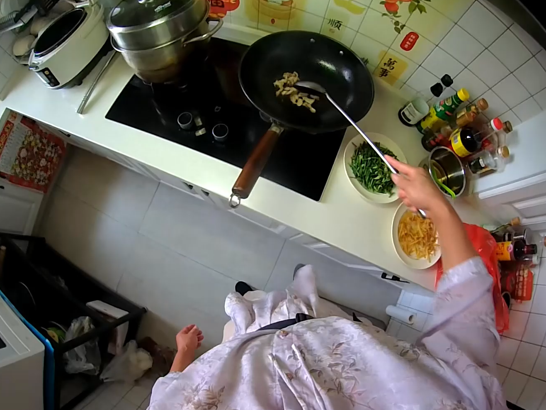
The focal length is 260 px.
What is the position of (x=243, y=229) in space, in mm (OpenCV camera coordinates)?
(-147, 124, 1284)

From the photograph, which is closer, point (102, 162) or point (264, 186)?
point (264, 186)

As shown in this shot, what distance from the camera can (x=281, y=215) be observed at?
2.154ft

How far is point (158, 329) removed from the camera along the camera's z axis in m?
1.204

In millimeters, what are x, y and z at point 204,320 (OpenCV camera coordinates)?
(-375, 624, 1259)

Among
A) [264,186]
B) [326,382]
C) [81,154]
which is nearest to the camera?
[326,382]

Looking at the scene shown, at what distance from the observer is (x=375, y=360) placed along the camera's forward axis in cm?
21.7

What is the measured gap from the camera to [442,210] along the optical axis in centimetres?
33.2

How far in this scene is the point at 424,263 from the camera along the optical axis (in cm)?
62.4

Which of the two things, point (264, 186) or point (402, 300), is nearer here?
point (264, 186)

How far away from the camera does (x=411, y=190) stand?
0.379 m

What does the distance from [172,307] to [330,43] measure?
140.2cm

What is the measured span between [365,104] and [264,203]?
0.377m

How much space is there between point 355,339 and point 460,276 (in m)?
0.205

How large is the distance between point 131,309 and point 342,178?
1299mm

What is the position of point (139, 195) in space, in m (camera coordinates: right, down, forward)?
(-0.752, -0.067, 1.301)

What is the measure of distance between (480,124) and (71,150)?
198.4 cm

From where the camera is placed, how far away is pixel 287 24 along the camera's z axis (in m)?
0.633

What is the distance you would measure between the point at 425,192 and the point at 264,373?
347 millimetres

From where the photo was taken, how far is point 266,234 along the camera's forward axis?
128.9 cm

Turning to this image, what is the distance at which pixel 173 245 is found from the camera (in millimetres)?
1289

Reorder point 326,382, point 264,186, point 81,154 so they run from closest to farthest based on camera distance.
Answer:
1. point 326,382
2. point 264,186
3. point 81,154

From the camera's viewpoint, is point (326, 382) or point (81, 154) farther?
point (81, 154)
